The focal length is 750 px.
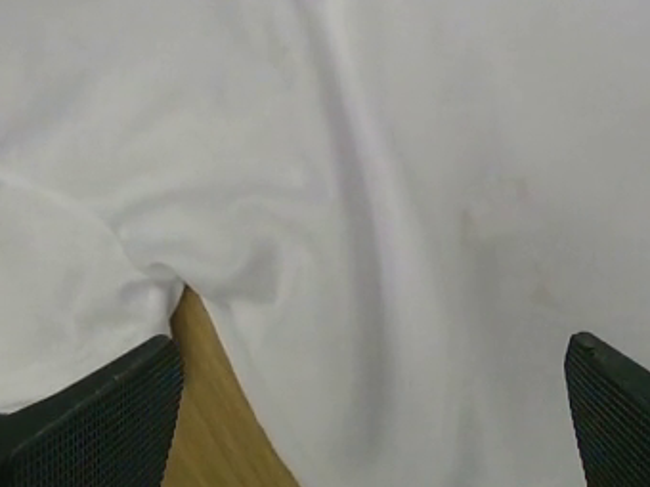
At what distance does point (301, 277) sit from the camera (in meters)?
0.319

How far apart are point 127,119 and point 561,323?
0.229 m

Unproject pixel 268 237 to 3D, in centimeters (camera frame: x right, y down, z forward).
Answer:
(-2.4, -0.2, 32.9)

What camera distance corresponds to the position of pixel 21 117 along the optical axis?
1.331 ft

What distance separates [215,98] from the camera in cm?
35.2

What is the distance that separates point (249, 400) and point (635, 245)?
0.170 metres

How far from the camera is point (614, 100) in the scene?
0.268 metres

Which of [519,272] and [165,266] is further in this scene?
[165,266]

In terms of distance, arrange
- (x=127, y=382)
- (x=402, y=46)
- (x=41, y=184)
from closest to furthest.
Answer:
(x=127, y=382) → (x=402, y=46) → (x=41, y=184)

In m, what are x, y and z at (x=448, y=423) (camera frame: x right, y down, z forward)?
(0.047, 0.068, 0.281)

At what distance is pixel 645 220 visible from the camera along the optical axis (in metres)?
0.257

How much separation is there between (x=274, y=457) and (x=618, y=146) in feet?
0.608

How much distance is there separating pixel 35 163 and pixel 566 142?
26.4cm

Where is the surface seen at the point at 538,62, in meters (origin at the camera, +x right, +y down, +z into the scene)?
(0.082, -0.070, 0.283)

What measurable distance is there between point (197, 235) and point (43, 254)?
90mm

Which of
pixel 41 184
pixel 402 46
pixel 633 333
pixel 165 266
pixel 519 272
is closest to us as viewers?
pixel 633 333

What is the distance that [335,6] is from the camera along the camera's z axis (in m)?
0.329

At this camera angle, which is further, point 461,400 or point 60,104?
point 60,104

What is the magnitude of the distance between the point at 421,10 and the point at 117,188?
164mm

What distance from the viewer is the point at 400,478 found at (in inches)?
11.32

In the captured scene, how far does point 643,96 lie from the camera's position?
0.863 ft

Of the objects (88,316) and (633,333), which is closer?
(633,333)

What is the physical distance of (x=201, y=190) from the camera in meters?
0.348
